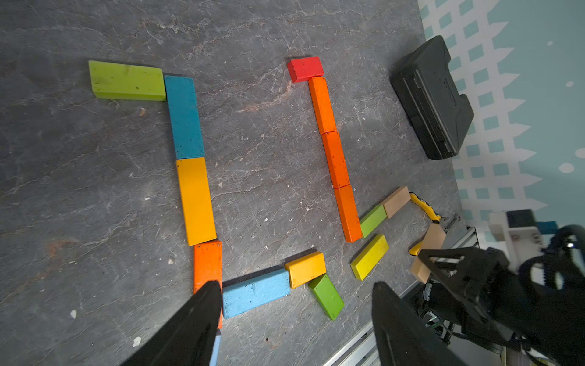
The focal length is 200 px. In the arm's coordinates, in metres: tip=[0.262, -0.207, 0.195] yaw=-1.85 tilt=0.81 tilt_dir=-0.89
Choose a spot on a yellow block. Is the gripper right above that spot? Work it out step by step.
Yellow block: pixel (196, 196)
Where the gripper would land: (220, 246)
Gap right in the picture ≈ -0.029 m
Gap up in the picture ≈ 0.054 m
Picture right, in the arm's axes = (cos(yaw), sin(yaw)) = (cos(-1.85), sin(-1.85)) = (-0.276, -0.961)
Picture up, in the arm's axes = (-sin(yaw), cos(yaw)) = (0.961, -0.276)
Move = gap right × picture right + gap up × picture up = -0.029 × (-0.276, -0.961) + 0.054 × (0.961, -0.276) = (0.060, 0.013) m
Target = tip + move = (0.262, -0.207) + (0.060, 0.013) = (0.322, -0.194) m
Length of the move = √(0.060² + 0.013²) = 0.061 m
Lined up (within 0.02 m)? 0.061 ≥ 0.02, so no
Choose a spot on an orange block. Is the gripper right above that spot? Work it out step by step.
Orange block: pixel (208, 250)
Where the gripper would land: (220, 246)
Gap right in the picture ≈ -0.013 m
Gap up in the picture ≈ -0.003 m
Picture right, in the arm's axes = (cos(yaw), sin(yaw)) = (cos(-1.85), sin(-1.85)) = (-0.276, -0.961)
Picture up, in the arm's axes = (-sin(yaw), cos(yaw)) = (0.961, -0.276)
Move = gap right × picture right + gap up × picture up = -0.013 × (-0.276, -0.961) + (-0.003) × (0.961, -0.276) = (0.001, 0.013) m
Target = tip + move = (0.262, -0.207) + (0.001, 0.013) = (0.263, -0.194) m
Length of the move = √(0.001² + 0.013²) = 0.013 m
Lined up (within 0.02 m)? 0.013 < 0.02, so yes
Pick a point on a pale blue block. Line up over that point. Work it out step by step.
Pale blue block: pixel (267, 287)
Where the gripper would land: (220, 246)
Gap right in the picture ≈ 0.060 m
Gap up in the picture ≈ -0.051 m
Picture right, in the arm's axes = (cos(yaw), sin(yaw)) = (cos(-1.85), sin(-1.85)) = (-0.276, -0.961)
Picture up, in the arm's axes = (-sin(yaw), cos(yaw)) = (0.961, -0.276)
Move = gap right × picture right + gap up × picture up = 0.060 × (-0.276, -0.961) + (-0.051) × (0.961, -0.276) = (-0.066, -0.044) m
Target = tip + move = (0.262, -0.207) + (-0.066, -0.044) = (0.196, -0.251) m
Length of the move = √((-0.066)² + (-0.044)²) = 0.079 m
Lined up before moving (within 0.02 m)? 0.079 ≥ 0.02, so no
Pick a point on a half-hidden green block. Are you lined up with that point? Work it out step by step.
Half-hidden green block: pixel (118, 80)
Where the gripper would land: (220, 246)
Gap right in the picture ≈ -0.107 m
Gap up in the picture ≈ 0.160 m
Picture right, in the arm's axes = (cos(yaw), sin(yaw)) = (cos(-1.85), sin(-1.85)) = (-0.276, -0.961)
Picture up, in the arm's axes = (-sin(yaw), cos(yaw)) = (0.961, -0.276)
Move = gap right × picture right + gap up × picture up = -0.107 × (-0.276, -0.961) + 0.160 × (0.961, -0.276) = (0.183, 0.059) m
Target = tip + move = (0.262, -0.207) + (0.183, 0.059) = (0.445, -0.148) m
Length of the move = √(0.183² + 0.059²) = 0.192 m
Lined up (within 0.02 m)? 0.192 ≥ 0.02, so no
